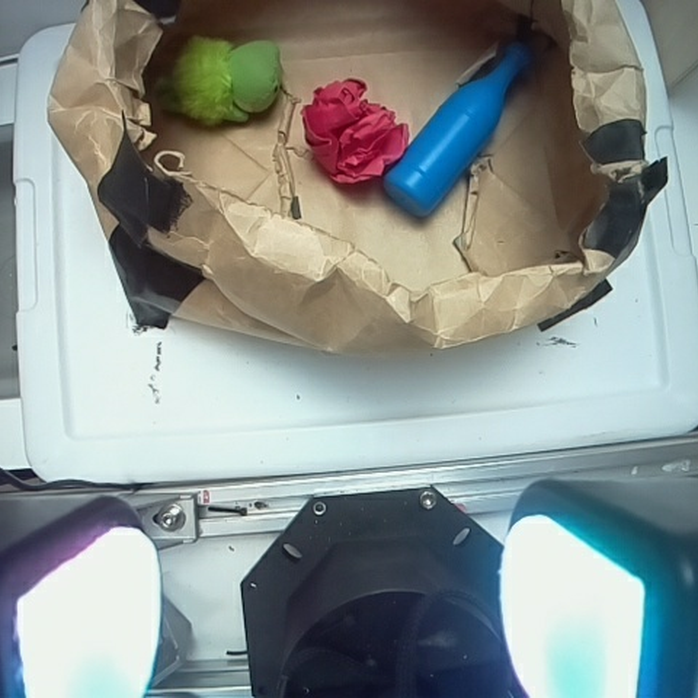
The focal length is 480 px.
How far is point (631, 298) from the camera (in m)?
0.280
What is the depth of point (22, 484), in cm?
28.7
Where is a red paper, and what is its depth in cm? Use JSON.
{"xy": [354, 130], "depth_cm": 25.3}
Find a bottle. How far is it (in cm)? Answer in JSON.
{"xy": [458, 133], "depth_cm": 26.0}
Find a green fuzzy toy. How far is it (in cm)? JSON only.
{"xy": [223, 77], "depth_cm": 25.9}
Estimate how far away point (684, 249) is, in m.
0.278
